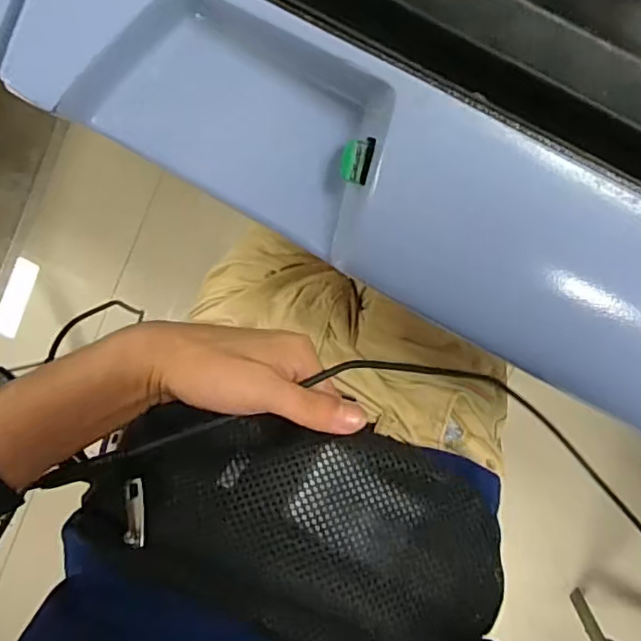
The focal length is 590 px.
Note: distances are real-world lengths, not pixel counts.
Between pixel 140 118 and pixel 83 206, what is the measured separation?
1033 mm

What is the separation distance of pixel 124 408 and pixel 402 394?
0.201 m

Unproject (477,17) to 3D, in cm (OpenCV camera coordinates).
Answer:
(6.2, -12.0, 22.6)

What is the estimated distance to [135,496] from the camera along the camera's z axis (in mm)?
338

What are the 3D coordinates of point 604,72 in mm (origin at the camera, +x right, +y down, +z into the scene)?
(114, -99, 228)

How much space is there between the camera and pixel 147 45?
0.790ft

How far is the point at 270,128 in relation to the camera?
0.263 meters

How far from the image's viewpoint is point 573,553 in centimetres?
126.4

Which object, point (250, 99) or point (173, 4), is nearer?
point (173, 4)

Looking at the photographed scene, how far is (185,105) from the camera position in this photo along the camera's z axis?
257 mm

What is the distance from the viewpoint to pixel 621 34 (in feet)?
0.742

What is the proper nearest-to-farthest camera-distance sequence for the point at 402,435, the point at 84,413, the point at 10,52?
the point at 10,52
the point at 84,413
the point at 402,435

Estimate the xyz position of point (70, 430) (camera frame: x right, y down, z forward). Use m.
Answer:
(-0.135, 0.059, 0.327)

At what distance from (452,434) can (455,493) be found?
0.086m

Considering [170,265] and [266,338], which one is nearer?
[266,338]

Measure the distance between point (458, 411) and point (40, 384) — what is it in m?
0.286

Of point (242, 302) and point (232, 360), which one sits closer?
point (232, 360)

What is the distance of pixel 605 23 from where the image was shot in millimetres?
226

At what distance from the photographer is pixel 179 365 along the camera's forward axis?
32.7 cm

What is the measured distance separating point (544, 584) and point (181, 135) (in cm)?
131.3

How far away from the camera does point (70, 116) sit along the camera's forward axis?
9.54 inches

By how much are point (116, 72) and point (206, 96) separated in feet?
0.124

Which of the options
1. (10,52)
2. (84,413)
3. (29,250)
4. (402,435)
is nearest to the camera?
(10,52)
